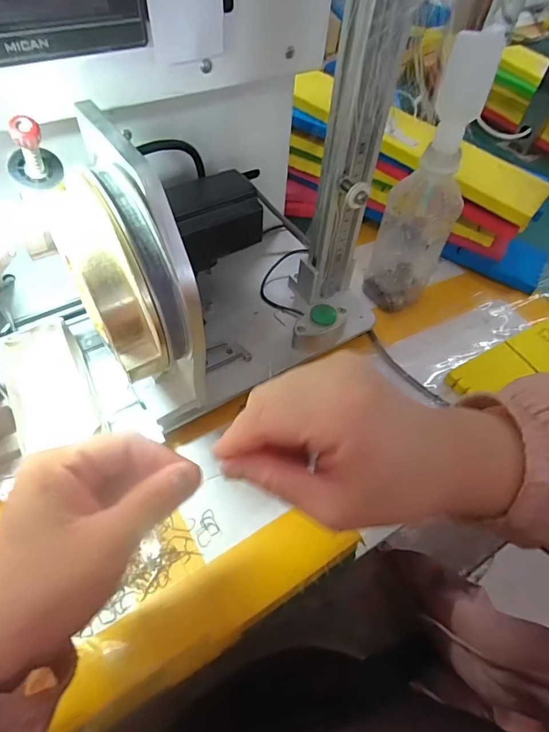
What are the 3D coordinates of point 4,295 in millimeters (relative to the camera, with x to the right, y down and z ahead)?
(-226, -59, 356)

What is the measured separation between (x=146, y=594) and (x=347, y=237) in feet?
1.051

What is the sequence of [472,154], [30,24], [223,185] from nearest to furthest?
[30,24] < [223,185] < [472,154]

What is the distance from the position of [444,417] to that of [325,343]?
19.1 cm

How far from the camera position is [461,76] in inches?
12.55

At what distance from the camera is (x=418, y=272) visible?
0.421 metres

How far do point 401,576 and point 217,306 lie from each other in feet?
1.283

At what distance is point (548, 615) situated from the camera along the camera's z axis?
1.594 ft

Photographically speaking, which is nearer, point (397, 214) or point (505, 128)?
point (397, 214)

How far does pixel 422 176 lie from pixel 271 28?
0.531ft

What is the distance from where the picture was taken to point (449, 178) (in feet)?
1.163

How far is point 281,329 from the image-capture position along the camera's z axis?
40.0cm

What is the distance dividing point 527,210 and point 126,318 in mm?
416

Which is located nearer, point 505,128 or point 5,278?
point 5,278

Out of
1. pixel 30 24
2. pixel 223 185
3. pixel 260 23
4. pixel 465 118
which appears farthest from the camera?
pixel 223 185

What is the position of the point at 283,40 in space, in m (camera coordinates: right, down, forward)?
(0.007, -0.248, 0.323)

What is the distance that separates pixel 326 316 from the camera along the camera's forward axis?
1.227 ft

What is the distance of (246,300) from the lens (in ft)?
1.384

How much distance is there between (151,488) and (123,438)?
0.028m

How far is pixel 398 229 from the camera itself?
0.386m

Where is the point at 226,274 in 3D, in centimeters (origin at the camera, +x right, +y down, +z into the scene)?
(-5.0, -9.5, 44.1)

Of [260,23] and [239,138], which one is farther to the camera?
[239,138]

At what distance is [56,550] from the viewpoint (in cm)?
16.6
